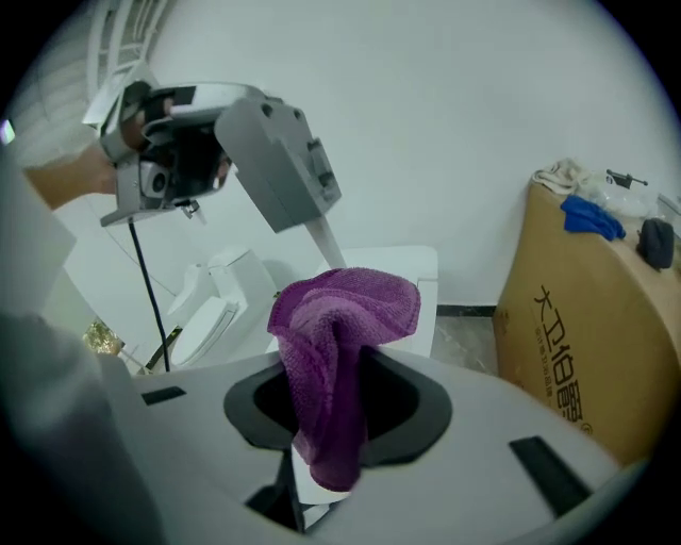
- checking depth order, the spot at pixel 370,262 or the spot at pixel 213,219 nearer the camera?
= spot at pixel 370,262
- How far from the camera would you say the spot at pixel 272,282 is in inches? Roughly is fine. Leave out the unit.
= 36
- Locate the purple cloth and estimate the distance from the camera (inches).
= 341,320, 3 inches
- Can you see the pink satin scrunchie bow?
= no
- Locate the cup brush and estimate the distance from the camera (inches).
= no cup brush in view
